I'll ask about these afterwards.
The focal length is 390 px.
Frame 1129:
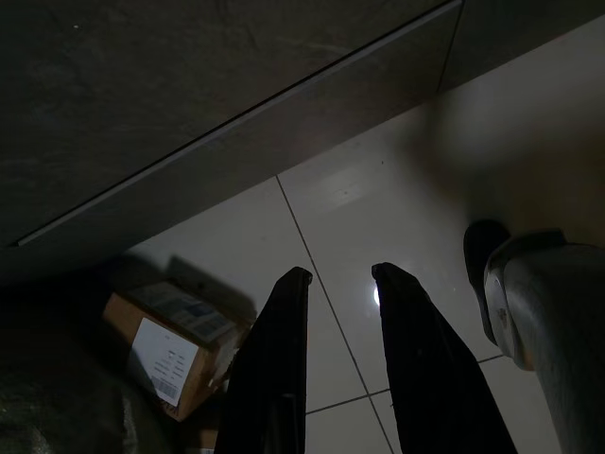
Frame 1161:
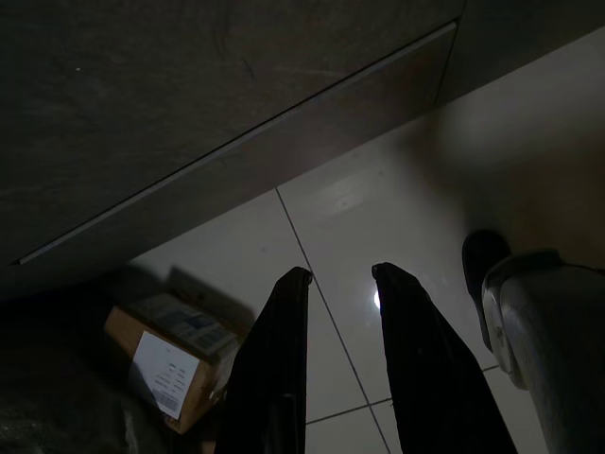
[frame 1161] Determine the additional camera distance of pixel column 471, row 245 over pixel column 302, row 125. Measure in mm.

247

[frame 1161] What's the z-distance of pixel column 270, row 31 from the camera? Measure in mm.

215

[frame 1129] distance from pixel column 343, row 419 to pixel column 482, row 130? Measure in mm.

560

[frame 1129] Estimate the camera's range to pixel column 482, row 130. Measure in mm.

614

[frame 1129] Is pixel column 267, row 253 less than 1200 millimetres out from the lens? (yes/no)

yes

